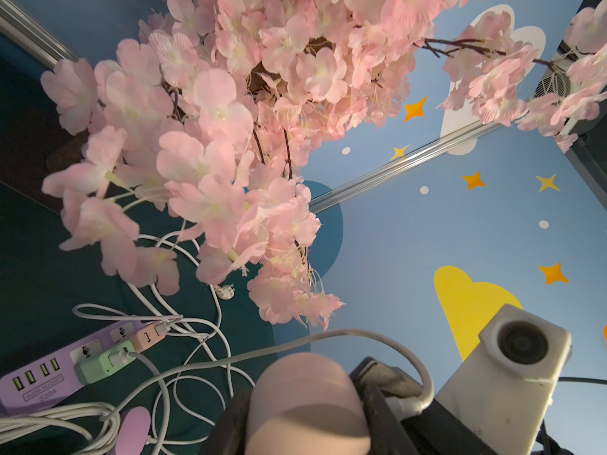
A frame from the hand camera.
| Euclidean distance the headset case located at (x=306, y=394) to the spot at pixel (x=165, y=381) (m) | 0.443 |
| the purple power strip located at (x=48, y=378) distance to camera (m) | 0.258 |
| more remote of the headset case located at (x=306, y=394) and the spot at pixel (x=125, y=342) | spot at pixel (x=125, y=342) |
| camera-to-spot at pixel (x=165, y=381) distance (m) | 0.402 |
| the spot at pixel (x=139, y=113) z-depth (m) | 0.169 |
